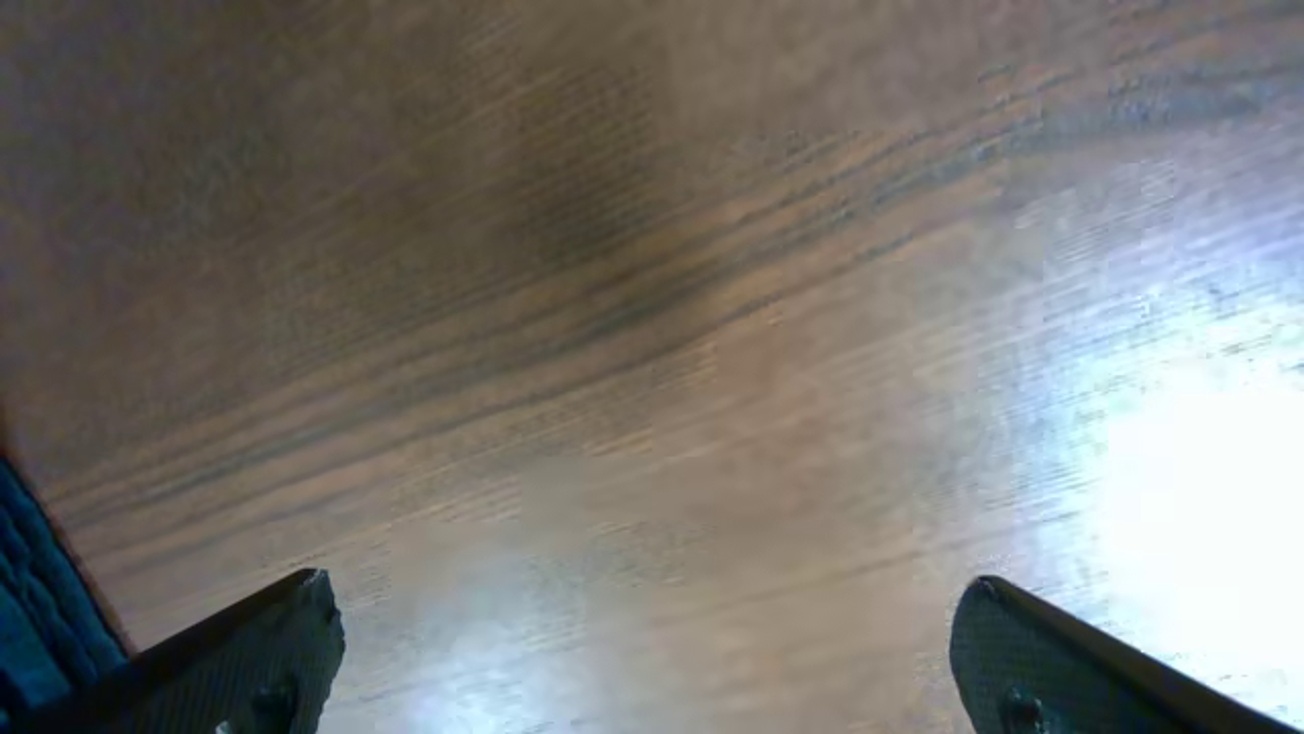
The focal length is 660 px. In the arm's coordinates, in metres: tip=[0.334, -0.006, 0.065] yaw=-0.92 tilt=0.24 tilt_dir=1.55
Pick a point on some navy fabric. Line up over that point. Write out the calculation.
Navy fabric: pixel (62, 649)
Going straight down, the gripper lands at: (705, 417)
Gap right in the image ≈ -0.238 m
Gap up in the image ≈ -0.111 m
Image right, in the arm's axes = (cos(yaw), sin(yaw)) = (cos(-0.92), sin(-0.92)) = (0.606, -0.796)
Image up, in the arm's axes = (-sin(yaw), cos(yaw)) = (0.796, 0.606)
Move = gap right · image right + gap up · image up = -0.238 · (0.606, -0.796) + (-0.111) · (0.796, 0.606) = (-0.233, 0.122) m
Target = tip + move = (0.334, -0.006) + (-0.233, 0.122) = (0.101, 0.116) m
Length of the move = √((-0.233)² + 0.122²) = 0.263 m
Lined up before the move (within 0.02 m)? 0.263 ≥ 0.02, so no
